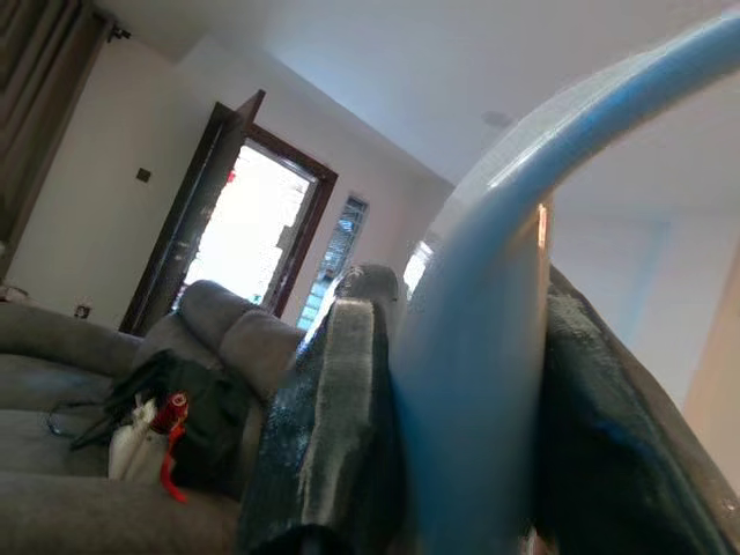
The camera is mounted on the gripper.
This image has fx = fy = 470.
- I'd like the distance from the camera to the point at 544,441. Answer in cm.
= 6.0
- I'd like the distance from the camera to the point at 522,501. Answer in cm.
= 6.3
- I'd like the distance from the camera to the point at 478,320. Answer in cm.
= 5.7
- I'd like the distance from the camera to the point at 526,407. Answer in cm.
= 6.1
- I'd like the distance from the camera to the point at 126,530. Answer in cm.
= 81.0
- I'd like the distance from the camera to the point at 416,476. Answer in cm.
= 6.2
